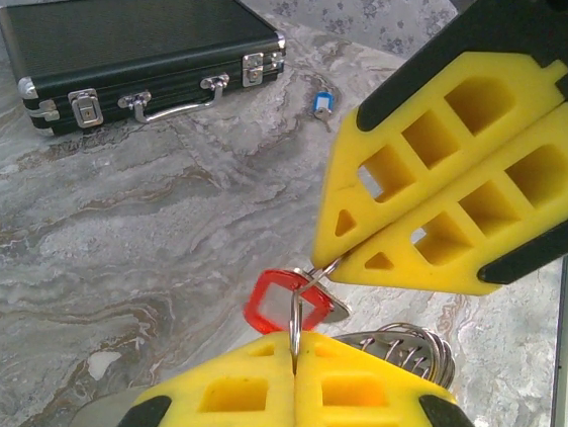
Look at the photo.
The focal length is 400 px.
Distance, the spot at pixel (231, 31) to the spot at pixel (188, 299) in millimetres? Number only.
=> 332
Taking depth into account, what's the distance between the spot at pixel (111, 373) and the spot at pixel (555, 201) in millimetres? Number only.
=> 283
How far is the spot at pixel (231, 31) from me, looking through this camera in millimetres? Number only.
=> 478
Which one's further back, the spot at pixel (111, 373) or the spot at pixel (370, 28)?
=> spot at pixel (370, 28)
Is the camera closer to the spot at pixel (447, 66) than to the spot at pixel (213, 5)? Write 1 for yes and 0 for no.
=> 1
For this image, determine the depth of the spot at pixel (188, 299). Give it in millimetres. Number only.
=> 315
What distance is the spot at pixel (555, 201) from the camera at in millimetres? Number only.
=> 79
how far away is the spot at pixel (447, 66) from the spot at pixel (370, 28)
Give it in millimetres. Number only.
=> 691
